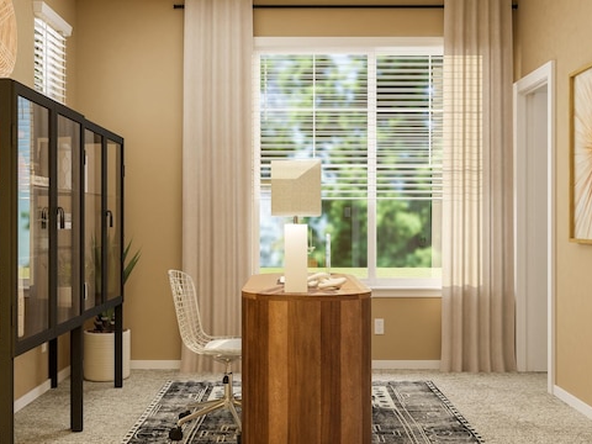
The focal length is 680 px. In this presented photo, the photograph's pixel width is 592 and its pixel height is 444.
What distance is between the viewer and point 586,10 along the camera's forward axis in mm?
4138

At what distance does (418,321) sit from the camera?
5.38 m

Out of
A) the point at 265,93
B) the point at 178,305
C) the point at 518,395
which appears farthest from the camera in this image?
the point at 265,93

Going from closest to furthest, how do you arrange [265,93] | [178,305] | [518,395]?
[178,305], [518,395], [265,93]

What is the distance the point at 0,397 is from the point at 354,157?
3.33 meters

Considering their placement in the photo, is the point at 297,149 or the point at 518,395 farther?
the point at 297,149

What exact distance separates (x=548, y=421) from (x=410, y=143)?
237 cm

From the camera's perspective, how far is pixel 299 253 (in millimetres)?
3022

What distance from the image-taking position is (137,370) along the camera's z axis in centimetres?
528

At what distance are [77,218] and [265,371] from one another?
1.58m

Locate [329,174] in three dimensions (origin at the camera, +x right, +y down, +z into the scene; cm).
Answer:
(27, -38, 542)

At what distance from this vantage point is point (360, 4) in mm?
5363

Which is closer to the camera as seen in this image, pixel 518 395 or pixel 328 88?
pixel 518 395

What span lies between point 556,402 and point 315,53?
311 centimetres

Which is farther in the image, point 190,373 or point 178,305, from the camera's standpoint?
point 190,373

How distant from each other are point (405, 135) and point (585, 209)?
1.70 meters

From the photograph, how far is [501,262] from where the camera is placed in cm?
527

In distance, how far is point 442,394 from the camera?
461cm

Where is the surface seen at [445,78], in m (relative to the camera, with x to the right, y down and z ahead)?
(1.17, -1.12, 5.29)

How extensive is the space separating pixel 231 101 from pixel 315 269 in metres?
1.46

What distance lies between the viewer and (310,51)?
5395mm

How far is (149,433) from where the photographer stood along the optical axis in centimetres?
371

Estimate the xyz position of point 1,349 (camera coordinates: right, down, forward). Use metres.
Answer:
(-1.27, 0.55, 2.91)
